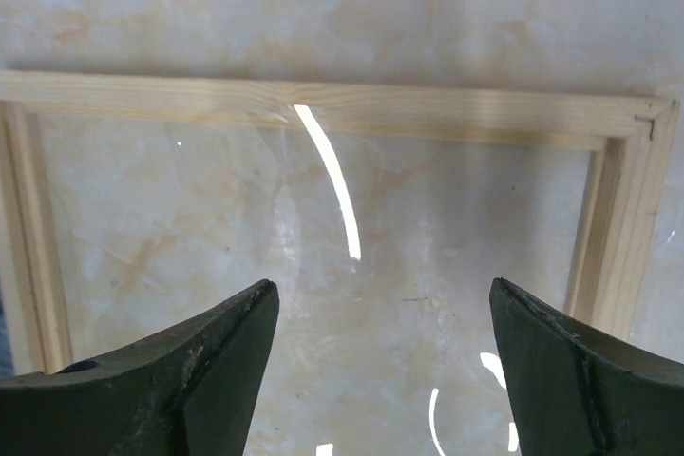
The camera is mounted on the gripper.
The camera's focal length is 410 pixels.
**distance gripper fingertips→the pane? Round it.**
Approx. 13 cm.

